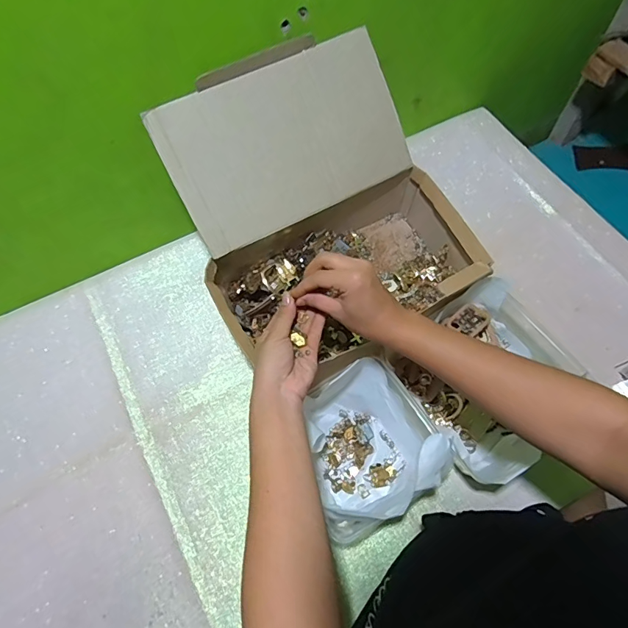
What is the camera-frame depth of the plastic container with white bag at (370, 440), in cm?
49.8
